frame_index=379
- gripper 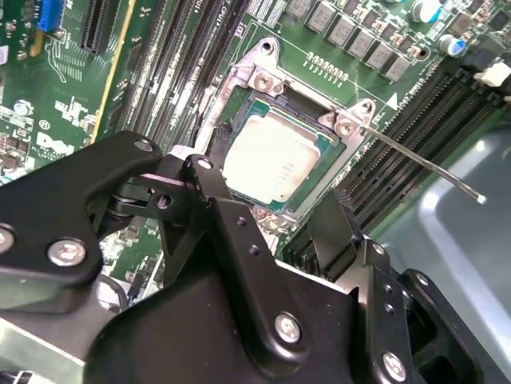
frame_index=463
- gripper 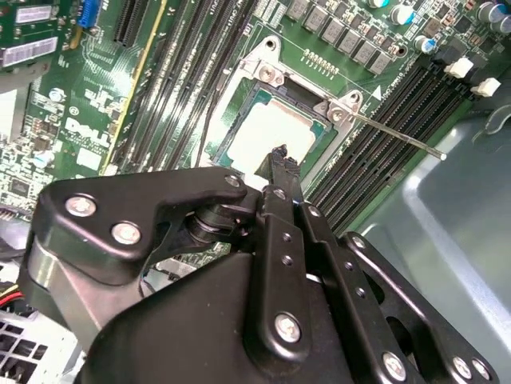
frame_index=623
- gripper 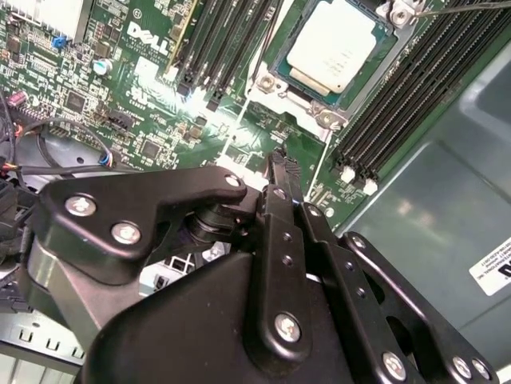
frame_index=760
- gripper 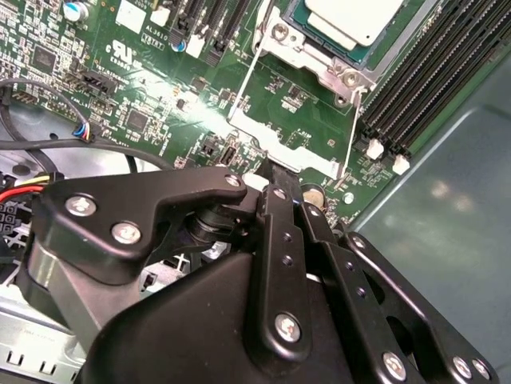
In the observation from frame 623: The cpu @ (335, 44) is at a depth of 185 mm.
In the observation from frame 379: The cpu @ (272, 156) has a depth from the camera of 161 mm.
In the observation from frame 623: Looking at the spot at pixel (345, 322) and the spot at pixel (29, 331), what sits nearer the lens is the spot at pixel (345, 322).
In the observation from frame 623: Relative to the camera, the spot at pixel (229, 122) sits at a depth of 221 mm.
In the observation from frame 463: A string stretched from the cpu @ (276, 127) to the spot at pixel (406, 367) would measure 138 mm.
